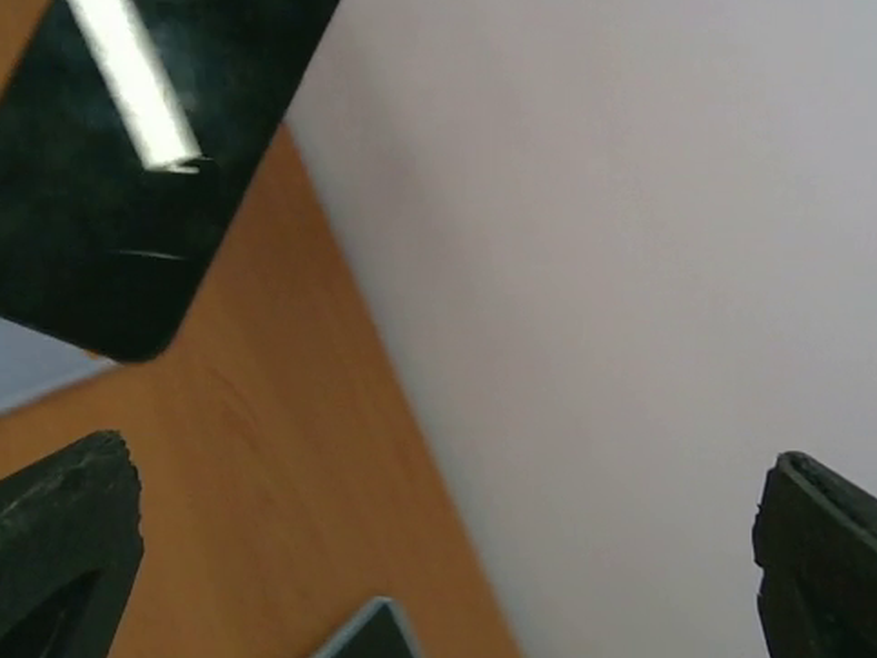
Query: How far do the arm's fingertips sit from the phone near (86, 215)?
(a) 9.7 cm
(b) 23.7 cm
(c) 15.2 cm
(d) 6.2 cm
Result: (c)
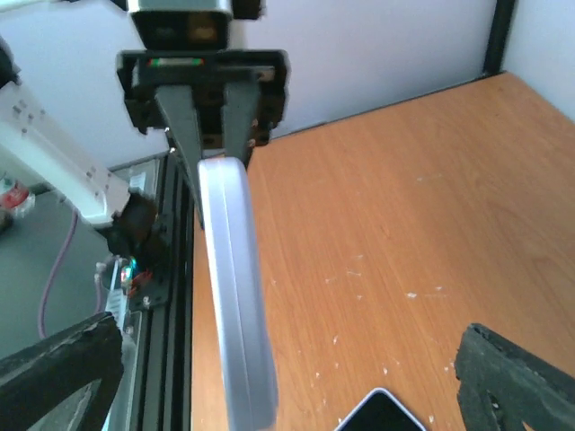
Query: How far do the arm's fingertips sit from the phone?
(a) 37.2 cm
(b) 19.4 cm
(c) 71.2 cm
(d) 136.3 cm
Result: (a)
